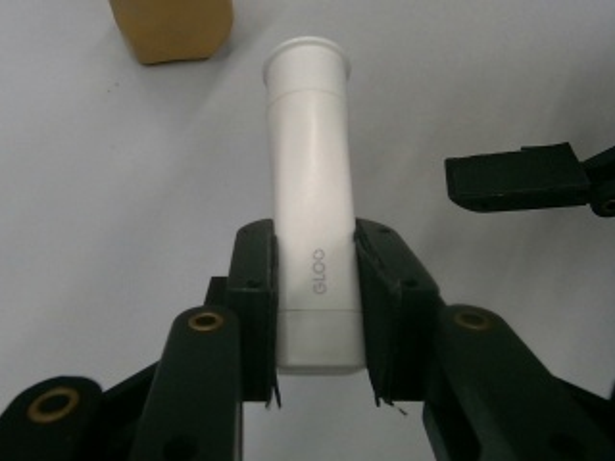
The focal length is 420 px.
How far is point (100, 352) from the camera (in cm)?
18.9
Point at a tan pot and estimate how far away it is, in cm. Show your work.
Pixel: (172, 27)
Edge pixels: (122, 32), (229, 32)
Apparent span = 229 - 122 = 107 px
Real span ≈ 5.9 cm
Distance = focal length * real span / apparent span = 420 * 5.9 / 107 = 23.2 cm
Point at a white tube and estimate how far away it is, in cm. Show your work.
Pixel: (310, 193)
Edge pixels: (276, 208), (352, 203)
Apparent span = sqrt((352 - 276)^2 + (208 - 203)^2) = 76 px
Real span ≈ 1.6 cm
Distance = focal length * real span / apparent span = 420 * 1.6 / 76 = 8.8 cm
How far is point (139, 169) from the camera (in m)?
0.22
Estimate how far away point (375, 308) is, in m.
0.08
